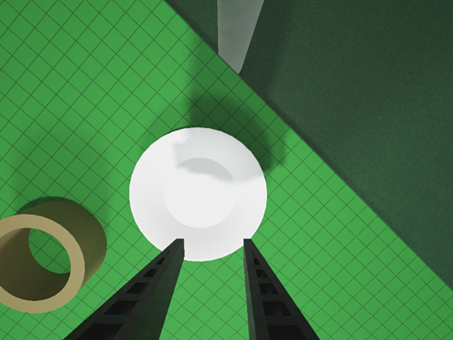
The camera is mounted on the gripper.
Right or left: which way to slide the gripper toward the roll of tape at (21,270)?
Left.

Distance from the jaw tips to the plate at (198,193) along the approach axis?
14.7 cm.

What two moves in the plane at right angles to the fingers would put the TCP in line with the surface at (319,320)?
12.1 cm right, then 17.6 cm down.

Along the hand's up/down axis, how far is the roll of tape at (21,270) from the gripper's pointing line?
8.8 cm down.

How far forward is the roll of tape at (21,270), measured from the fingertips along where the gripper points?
11.9 cm.

